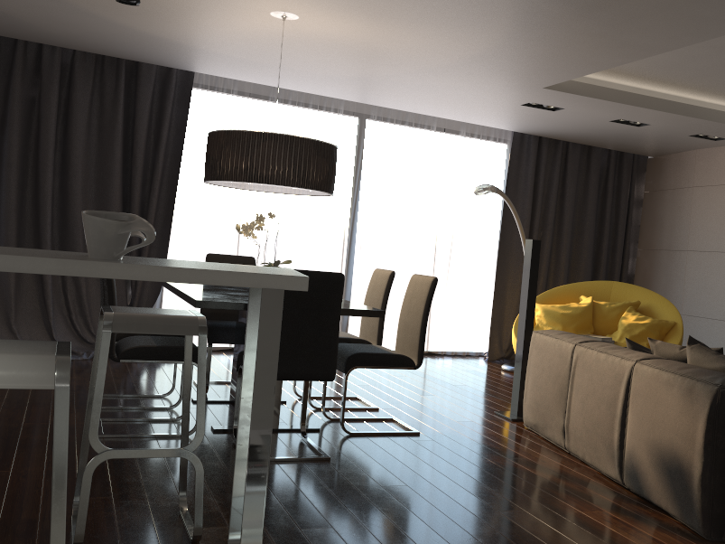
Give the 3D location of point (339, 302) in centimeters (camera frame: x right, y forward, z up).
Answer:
(-11, 407, -15)

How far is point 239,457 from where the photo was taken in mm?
2829

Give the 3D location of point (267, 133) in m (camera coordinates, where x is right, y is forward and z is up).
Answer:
(-0.54, 4.60, 0.80)

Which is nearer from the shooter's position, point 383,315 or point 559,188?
point 383,315

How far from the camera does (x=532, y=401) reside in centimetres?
504

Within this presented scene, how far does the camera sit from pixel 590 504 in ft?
12.0

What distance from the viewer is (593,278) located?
366 inches

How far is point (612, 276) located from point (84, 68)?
6127mm

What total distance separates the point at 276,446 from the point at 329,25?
2.64 m

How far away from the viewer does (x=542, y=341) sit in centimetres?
505

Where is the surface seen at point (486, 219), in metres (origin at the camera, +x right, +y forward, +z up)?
(1.40, 8.90, 0.60)

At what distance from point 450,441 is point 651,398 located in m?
1.40

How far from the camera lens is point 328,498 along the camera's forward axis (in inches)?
137

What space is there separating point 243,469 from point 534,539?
1203 mm

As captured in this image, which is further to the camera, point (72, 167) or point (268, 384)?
point (72, 167)

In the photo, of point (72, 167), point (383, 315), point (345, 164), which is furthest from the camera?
point (345, 164)

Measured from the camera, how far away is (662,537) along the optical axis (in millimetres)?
3266

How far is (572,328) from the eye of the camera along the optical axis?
7.08 metres

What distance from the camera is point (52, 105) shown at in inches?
264

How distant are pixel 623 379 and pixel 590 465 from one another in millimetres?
642

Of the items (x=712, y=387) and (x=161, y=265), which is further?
(x=712, y=387)

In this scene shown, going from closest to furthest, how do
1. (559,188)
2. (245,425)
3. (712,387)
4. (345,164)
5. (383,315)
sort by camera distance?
(245,425)
(712,387)
(383,315)
(345,164)
(559,188)

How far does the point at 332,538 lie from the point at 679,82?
16.4 feet
